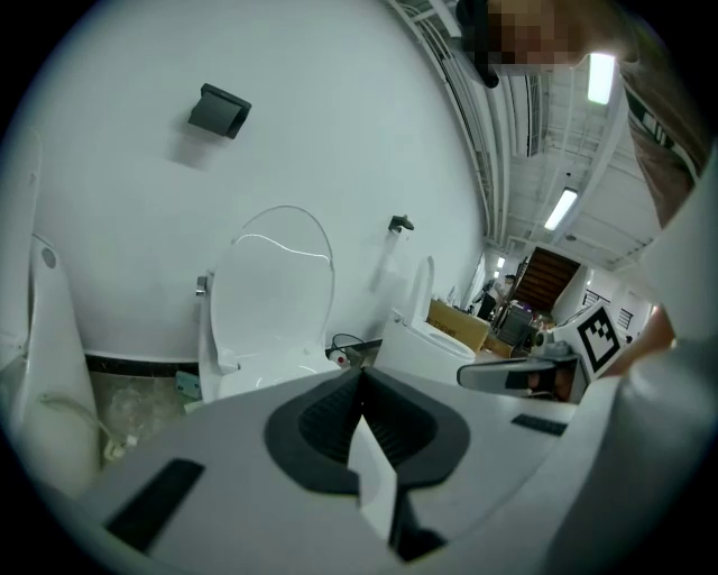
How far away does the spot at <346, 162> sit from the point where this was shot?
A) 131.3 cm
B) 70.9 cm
B

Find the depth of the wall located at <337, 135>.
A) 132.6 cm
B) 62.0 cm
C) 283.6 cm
B

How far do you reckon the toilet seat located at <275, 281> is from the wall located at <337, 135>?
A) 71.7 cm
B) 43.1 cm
A

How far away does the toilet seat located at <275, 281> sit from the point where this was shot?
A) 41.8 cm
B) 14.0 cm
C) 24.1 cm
A

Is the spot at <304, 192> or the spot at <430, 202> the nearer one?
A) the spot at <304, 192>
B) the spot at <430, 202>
A

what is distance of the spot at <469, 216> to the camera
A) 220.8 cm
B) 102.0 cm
A

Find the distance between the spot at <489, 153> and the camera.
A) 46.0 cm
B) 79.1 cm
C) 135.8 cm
C

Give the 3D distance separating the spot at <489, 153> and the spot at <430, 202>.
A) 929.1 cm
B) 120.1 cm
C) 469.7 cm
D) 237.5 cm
B

